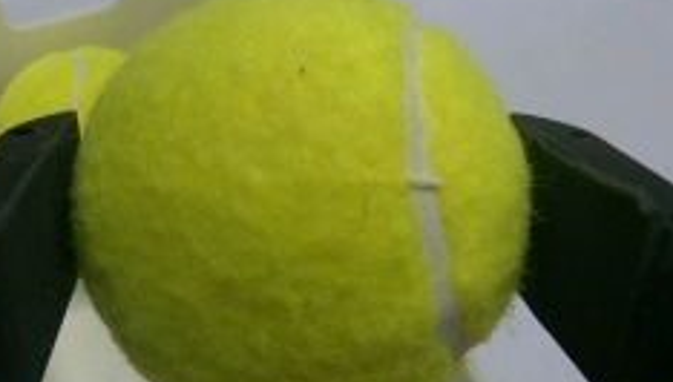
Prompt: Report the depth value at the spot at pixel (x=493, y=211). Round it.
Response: 0.07 meters from the camera.

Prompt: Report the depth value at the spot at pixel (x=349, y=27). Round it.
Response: 0.07 meters from the camera.

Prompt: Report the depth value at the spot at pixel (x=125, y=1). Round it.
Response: 0.21 meters from the camera.

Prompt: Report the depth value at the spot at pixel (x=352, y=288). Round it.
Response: 0.06 meters from the camera.

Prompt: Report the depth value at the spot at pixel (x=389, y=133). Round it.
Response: 0.06 meters from the camera.

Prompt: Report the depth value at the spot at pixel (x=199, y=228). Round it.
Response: 0.06 meters from the camera.

